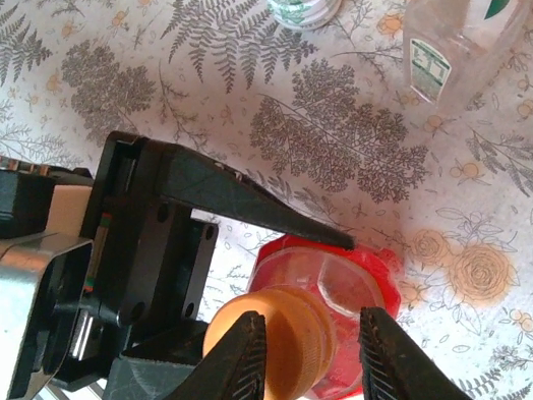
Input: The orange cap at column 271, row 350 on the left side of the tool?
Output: Yes.
